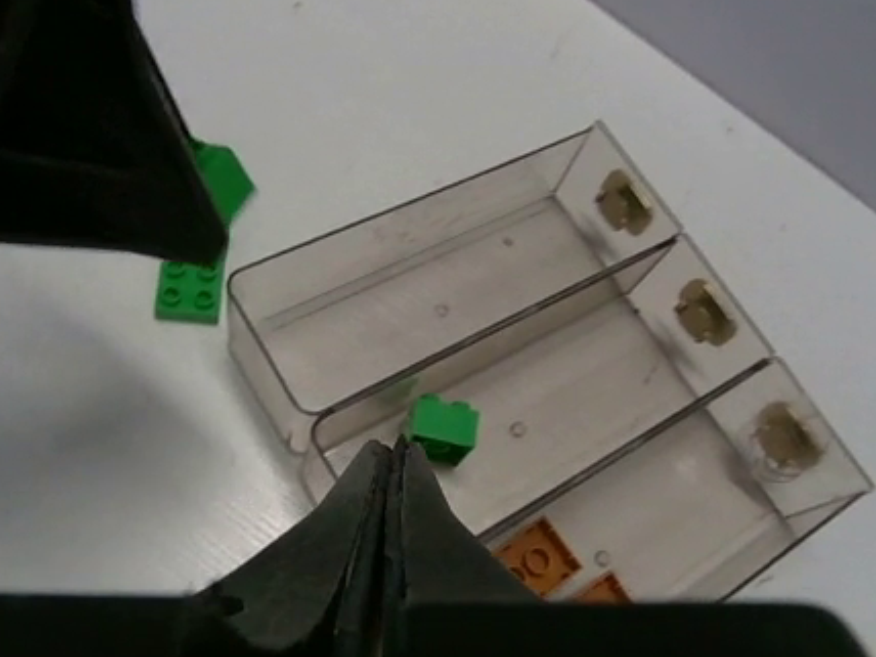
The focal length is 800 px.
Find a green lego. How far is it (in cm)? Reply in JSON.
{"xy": [445, 424], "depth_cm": 38.0}
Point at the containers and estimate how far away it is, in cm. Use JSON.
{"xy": [549, 361], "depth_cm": 44.7}
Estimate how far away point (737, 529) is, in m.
0.434
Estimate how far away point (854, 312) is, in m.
0.516
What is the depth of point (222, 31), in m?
0.485
